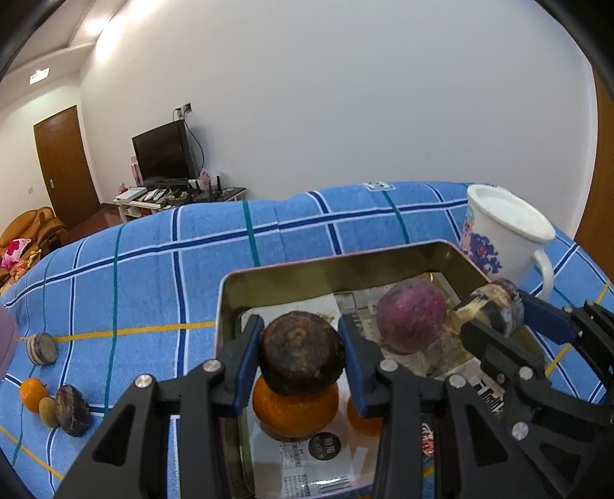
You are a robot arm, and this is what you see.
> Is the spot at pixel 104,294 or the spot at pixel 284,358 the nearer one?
the spot at pixel 284,358
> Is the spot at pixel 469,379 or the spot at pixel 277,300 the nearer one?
the spot at pixel 469,379
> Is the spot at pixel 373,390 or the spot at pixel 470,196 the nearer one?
the spot at pixel 373,390
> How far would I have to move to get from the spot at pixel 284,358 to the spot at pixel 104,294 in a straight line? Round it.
9 inches
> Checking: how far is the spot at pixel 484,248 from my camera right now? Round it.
6 inches
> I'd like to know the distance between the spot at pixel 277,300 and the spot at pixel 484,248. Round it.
7 inches
